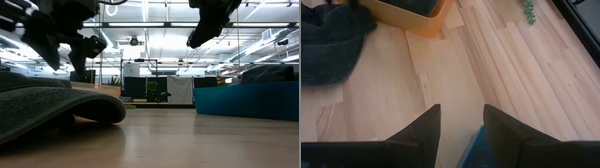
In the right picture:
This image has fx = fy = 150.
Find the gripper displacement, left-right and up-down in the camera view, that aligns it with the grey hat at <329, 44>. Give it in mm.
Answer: 229 left, then 28 up
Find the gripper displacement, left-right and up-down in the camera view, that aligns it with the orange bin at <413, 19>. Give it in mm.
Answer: 81 left, then 72 up
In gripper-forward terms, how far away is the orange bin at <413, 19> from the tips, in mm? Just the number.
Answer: 225
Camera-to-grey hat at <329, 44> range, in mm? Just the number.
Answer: 272
